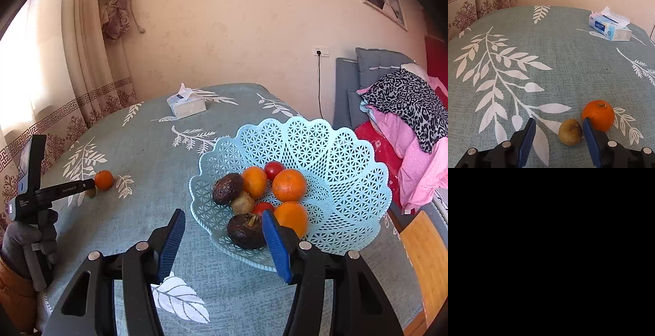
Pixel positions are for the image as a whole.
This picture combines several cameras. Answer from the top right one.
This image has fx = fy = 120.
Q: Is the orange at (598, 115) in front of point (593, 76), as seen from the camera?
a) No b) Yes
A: b) Yes
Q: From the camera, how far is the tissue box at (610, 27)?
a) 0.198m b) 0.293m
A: b) 0.293m
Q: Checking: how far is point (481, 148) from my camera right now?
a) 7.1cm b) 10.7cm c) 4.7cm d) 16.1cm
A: b) 10.7cm
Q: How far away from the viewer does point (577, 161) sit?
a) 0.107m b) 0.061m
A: a) 0.107m
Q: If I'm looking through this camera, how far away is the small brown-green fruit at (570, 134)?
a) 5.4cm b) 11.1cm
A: b) 11.1cm
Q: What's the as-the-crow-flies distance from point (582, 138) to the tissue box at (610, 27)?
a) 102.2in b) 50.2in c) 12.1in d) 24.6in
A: c) 12.1in
